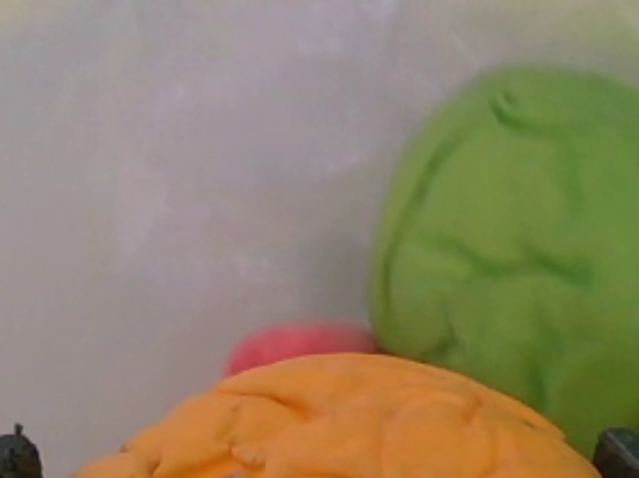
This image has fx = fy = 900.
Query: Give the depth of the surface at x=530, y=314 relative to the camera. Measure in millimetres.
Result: 143
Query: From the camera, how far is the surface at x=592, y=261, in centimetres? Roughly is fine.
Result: 14
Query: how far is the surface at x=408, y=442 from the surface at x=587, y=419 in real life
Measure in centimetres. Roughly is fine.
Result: 7
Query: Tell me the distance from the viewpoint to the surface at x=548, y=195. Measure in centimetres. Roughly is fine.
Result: 14
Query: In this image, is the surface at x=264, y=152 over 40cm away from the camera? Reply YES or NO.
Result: NO
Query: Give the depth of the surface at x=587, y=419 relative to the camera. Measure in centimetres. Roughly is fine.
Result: 14
